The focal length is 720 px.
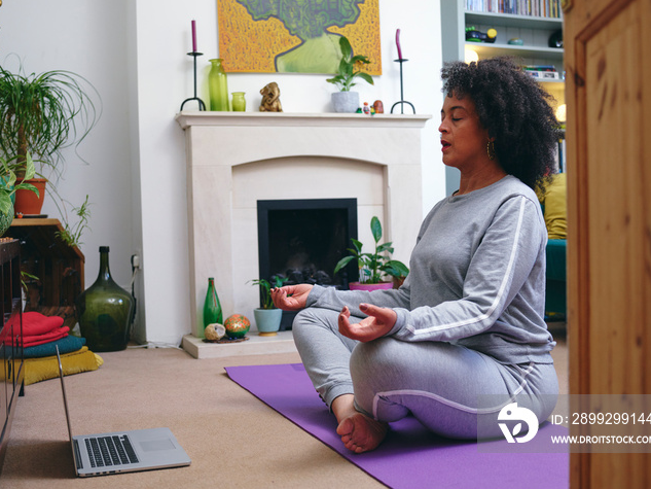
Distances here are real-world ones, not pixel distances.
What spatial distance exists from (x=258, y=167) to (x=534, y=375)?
7.68ft

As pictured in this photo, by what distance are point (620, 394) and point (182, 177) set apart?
311cm

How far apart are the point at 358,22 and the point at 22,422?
276cm

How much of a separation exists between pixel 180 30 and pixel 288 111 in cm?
69

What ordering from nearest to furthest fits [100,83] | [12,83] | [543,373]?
[543,373] → [12,83] → [100,83]

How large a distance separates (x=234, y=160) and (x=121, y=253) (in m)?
0.90

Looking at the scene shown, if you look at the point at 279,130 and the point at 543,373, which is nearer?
the point at 543,373

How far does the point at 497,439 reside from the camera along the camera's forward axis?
5.86ft

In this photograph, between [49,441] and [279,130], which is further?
[279,130]

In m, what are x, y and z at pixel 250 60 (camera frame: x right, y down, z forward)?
(-0.40, -0.97, 3.77)

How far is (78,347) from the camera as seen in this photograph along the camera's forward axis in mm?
2928

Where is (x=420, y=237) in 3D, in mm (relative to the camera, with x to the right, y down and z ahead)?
(279, -21, 2125)

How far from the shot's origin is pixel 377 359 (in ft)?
5.19

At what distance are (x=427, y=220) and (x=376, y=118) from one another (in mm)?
1894

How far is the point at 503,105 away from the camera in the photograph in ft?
5.93

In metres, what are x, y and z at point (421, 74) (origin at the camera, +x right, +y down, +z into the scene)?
(0.55, -0.97, 4.11)

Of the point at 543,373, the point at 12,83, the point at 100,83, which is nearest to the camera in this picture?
the point at 543,373

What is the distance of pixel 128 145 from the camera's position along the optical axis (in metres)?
4.02

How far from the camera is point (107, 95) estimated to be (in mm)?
3978

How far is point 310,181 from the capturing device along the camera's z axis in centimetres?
388

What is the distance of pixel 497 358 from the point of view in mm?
1751

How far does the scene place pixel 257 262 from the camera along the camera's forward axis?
3.80 meters

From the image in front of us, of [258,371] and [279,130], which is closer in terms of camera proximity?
[258,371]
